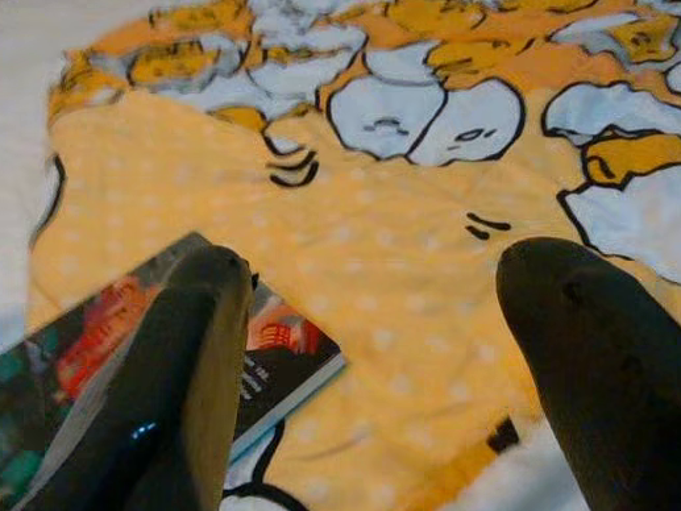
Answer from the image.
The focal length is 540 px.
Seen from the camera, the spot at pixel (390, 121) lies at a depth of 0.480 meters.
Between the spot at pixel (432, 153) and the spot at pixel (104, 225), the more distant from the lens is the spot at pixel (432, 153).
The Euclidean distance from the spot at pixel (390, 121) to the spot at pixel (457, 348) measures 0.273 meters.
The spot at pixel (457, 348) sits 0.263 meters from the camera.
